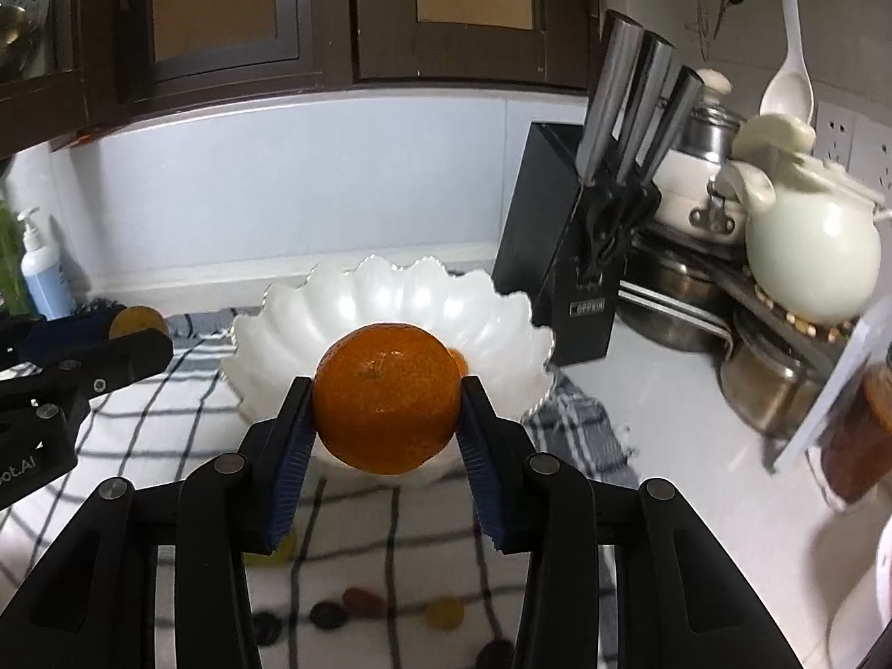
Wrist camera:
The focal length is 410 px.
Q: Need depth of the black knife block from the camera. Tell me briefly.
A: Roughly 36.1 cm from the viewpoint.
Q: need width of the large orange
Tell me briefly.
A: 4.1 cm wide.
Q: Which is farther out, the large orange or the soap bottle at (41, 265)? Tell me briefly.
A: I think the soap bottle.
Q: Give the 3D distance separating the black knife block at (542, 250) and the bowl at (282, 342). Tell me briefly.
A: Somewhere around 26.9 cm.
